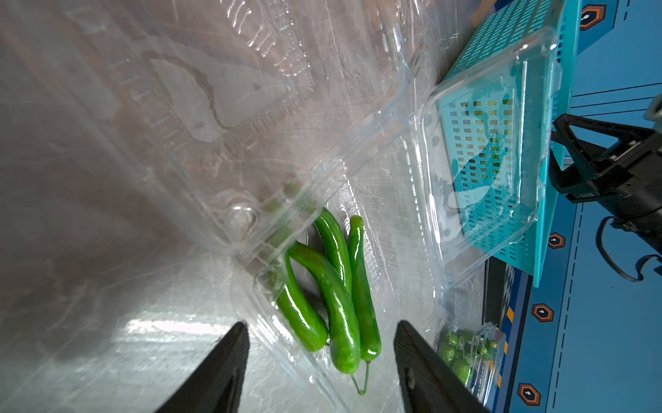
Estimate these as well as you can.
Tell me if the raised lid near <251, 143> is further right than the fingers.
nope
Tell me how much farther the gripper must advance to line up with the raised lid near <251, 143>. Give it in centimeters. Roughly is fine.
7 cm or so.
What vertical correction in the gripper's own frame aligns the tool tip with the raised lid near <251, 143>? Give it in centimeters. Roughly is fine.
Move 6 cm up.
